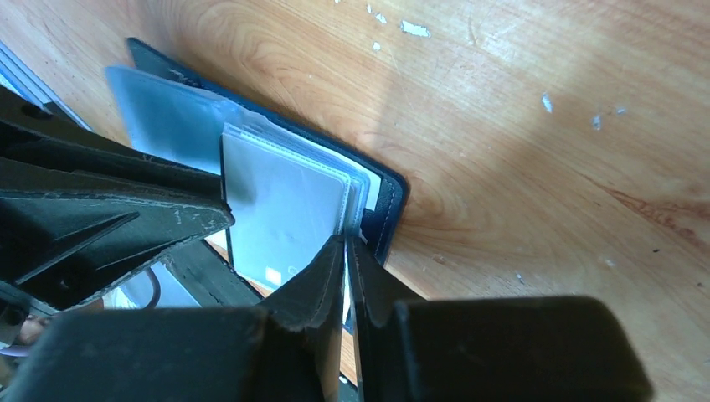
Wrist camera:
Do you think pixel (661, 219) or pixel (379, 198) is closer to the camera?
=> pixel (661, 219)
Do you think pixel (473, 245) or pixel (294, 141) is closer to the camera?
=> pixel (473, 245)
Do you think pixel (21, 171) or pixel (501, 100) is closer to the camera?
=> pixel (501, 100)
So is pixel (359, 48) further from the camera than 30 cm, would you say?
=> Nope.
